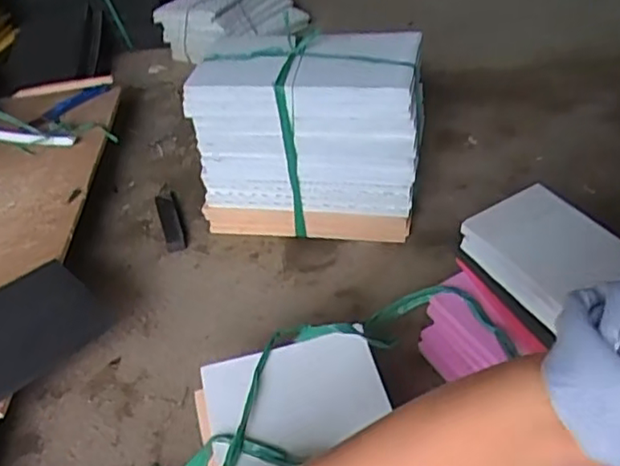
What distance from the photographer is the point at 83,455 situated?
2.167 feet

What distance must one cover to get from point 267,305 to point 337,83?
28.9cm

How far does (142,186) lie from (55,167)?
0.442ft

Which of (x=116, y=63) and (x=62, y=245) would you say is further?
(x=116, y=63)

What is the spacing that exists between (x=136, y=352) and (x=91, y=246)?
229 mm

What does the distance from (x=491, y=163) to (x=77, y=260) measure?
64.9 cm

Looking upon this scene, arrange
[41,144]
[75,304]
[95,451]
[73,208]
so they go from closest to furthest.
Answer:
[95,451], [75,304], [73,208], [41,144]

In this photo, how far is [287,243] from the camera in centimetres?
92.0

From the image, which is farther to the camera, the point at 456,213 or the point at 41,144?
the point at 41,144

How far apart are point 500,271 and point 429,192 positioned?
322mm

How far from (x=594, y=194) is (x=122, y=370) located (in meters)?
0.723

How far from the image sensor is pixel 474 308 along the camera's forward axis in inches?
26.44

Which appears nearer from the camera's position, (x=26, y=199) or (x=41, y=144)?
(x=26, y=199)

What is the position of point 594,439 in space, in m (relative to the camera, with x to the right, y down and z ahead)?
(0.121, 0.087, 0.273)

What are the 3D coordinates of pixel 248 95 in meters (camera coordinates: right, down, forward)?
(-0.077, -0.173, 0.808)

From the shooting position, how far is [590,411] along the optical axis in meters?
0.270

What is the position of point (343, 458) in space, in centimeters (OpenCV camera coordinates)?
(1.8, 11.9, 33.9)

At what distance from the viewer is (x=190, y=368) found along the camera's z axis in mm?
743

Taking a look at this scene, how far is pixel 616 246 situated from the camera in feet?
2.110

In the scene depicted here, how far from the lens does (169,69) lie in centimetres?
137.4

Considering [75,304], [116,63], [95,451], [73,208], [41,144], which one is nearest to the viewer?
[95,451]

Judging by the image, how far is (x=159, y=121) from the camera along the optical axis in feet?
3.978

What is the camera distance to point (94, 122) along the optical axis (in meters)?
1.053
